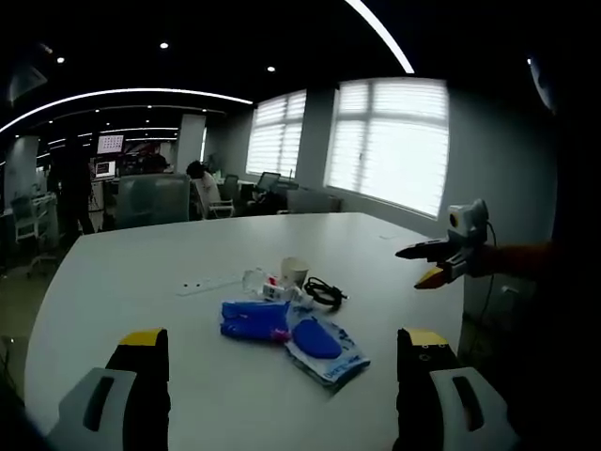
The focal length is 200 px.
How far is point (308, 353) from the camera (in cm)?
31.1
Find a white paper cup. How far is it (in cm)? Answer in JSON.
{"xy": [293, 276], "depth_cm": 49.9}
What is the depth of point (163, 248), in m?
0.60
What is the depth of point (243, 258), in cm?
61.4
